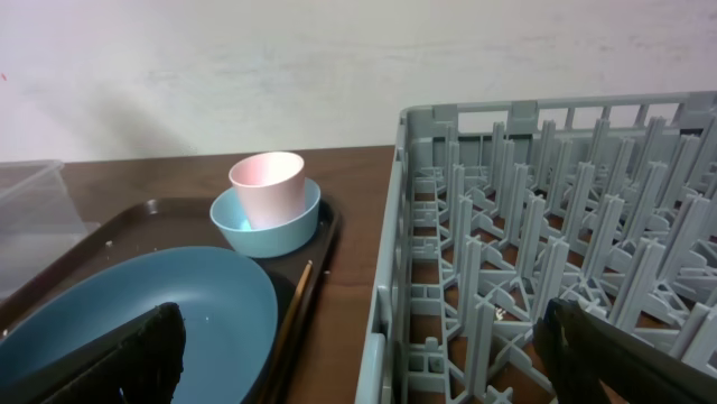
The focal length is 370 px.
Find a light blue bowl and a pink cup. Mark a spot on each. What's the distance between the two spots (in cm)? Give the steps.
Light blue bowl: pixel (264, 242), depth ≈ 36.0 cm
Pink cup: pixel (270, 190), depth ≈ 34.1 cm
Offset in the image plane ≈ 5.2 cm
Depth offset = 36.0 - 34.1 = 1.9 cm
Straight-line distance = √(offset in the image plane² + depth offset²) = √(5.2² + 1.9²) = 5.5 cm
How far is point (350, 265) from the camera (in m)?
0.363
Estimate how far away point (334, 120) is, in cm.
60.1
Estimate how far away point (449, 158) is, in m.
0.456
